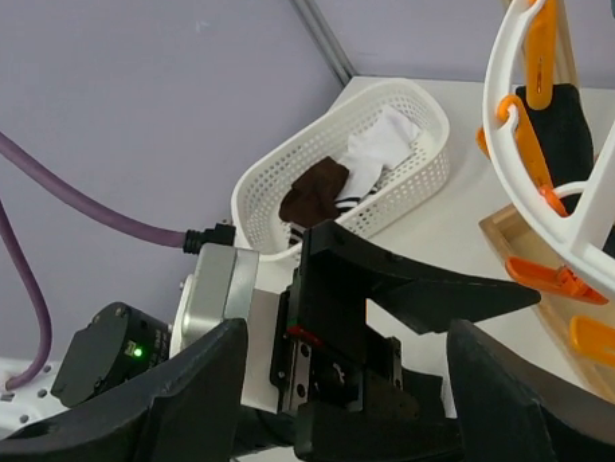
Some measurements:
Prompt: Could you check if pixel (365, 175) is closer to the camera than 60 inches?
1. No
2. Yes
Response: 2.

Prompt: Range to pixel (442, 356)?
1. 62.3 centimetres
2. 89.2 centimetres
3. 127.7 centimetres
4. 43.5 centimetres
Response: 1.

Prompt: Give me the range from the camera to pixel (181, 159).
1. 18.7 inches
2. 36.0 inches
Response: 2.

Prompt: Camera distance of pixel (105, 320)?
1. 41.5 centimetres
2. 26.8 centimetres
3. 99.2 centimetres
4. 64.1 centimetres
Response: 2.

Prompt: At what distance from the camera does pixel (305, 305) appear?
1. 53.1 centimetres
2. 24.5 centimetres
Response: 2.

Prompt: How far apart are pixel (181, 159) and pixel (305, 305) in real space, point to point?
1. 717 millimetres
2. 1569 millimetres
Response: 1.

